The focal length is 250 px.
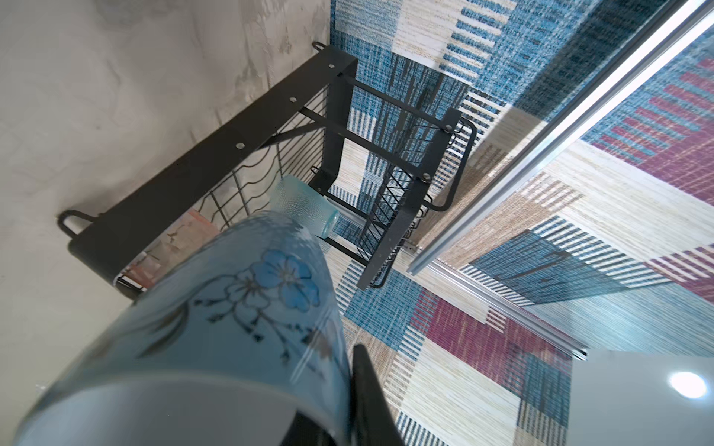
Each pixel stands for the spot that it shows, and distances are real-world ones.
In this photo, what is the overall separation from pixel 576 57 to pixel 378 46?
0.280 meters

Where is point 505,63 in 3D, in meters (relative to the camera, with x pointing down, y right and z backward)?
(-0.206, 0.231, -0.358)

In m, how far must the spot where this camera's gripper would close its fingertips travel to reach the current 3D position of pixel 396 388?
0.774

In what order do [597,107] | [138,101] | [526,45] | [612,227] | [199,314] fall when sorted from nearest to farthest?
[199,314] → [138,101] → [597,107] → [526,45] → [612,227]

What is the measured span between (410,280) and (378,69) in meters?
0.637

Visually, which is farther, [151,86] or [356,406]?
[151,86]

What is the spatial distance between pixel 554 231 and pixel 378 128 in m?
0.423

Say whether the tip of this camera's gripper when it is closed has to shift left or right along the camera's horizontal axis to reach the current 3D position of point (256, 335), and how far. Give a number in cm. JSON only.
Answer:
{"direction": "left", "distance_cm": 2.2}

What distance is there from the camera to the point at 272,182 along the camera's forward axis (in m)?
0.450

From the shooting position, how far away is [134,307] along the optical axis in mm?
68

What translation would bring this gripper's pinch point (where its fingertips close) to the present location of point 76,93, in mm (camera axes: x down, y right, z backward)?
(-133, -191, -81)

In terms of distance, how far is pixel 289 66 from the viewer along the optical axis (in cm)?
36.9

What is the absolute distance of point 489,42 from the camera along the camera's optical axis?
352 millimetres

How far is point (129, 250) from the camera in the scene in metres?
0.189

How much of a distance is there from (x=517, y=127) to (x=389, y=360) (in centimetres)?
66.6

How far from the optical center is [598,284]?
1.813 ft

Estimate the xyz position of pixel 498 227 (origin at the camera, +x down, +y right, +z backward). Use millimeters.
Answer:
(24, 369, -599)

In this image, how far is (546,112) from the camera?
37.3 centimetres

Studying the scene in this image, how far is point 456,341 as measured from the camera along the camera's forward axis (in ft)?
2.603

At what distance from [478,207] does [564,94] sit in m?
0.204

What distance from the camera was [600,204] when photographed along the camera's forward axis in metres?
0.422

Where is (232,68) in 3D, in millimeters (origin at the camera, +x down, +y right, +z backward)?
(-157, -128, -283)

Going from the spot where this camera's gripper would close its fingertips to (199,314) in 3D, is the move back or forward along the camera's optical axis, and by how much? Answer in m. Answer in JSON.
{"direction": "back", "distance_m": 0.033}

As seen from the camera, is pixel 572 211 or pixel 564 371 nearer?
pixel 572 211

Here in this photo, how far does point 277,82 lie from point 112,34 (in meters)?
0.204

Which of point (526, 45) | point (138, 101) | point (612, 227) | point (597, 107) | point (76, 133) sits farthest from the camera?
point (612, 227)

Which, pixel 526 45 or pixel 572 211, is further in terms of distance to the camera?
pixel 572 211
